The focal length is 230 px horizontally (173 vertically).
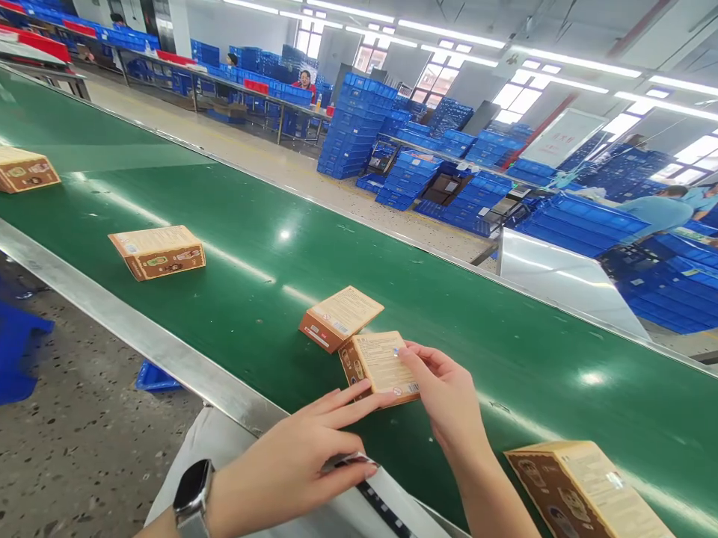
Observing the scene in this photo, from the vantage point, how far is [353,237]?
66.4 centimetres

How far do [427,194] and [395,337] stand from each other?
3.692m

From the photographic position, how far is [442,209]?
124.75 inches

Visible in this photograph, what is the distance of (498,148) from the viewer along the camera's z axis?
3302 millimetres

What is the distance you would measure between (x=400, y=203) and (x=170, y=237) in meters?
2.794

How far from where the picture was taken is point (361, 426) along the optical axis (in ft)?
0.871

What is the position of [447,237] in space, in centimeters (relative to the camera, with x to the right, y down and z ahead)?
(94.8, -45.8, 268.4)

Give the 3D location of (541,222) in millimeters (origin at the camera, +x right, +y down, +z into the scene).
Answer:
(1668, -566, 2370)

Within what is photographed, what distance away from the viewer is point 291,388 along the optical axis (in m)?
0.293

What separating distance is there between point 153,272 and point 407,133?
12.045ft

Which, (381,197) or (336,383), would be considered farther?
(381,197)

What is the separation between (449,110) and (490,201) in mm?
6089

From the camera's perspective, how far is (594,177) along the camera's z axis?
879.1 cm

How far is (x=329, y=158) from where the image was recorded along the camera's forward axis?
114.94 inches

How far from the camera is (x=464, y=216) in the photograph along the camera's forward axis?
3.021 meters

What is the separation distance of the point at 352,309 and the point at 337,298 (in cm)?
3.2

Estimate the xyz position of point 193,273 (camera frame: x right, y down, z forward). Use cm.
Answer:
(-30.0, 1.0, 39.2)

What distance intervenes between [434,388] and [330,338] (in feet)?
0.458

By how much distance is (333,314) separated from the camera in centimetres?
32.7
